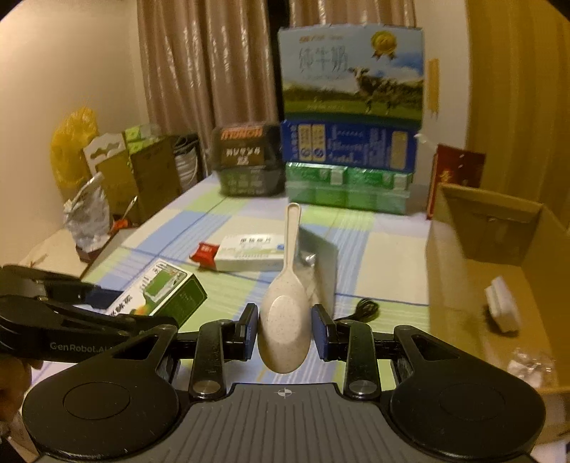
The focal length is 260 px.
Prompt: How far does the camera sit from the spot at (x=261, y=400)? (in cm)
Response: 5.3

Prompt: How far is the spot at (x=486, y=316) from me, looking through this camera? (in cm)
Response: 28.5

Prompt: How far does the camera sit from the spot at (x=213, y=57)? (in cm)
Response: 130.7

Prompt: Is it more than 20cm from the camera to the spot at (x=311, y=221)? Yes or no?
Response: yes

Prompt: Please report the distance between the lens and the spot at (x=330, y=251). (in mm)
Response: 408

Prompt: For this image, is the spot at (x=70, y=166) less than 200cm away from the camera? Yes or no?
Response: yes

